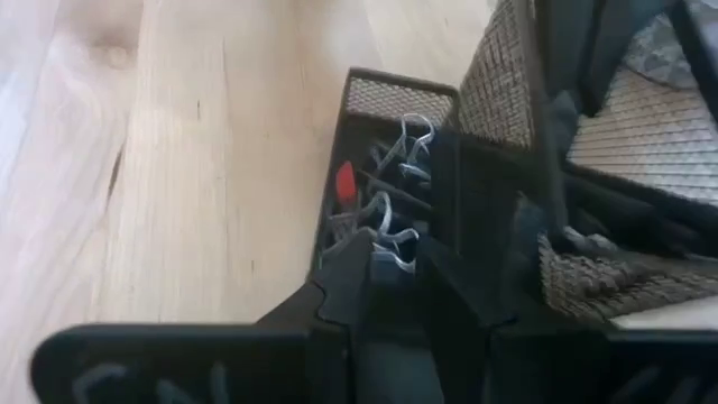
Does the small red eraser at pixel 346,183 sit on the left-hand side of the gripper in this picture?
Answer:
Yep.
